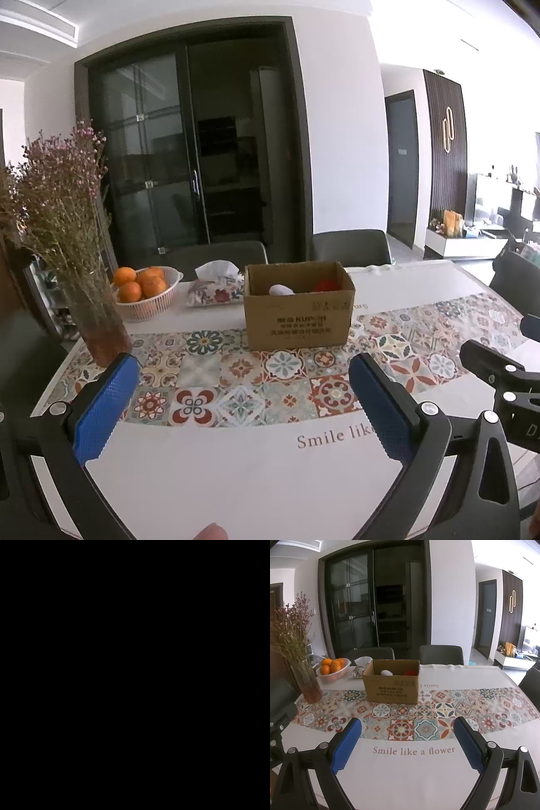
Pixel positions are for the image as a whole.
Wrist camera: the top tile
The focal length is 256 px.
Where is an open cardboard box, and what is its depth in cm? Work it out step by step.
Pixel: (298, 316)
Edges: (244, 308), (354, 302)
Size in pixels = √((354 − 244)² + (308 − 302)²) = 110 px
Actual size ≈ 23.2 cm
Depth = focal length × actual size ÷ size in pixels = 256 × 23.2 ÷ 110 = 54.0 cm
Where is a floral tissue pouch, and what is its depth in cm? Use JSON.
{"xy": [215, 287], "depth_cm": 76.1}
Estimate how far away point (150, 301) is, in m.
0.702
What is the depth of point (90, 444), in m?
0.063
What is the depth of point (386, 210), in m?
1.615
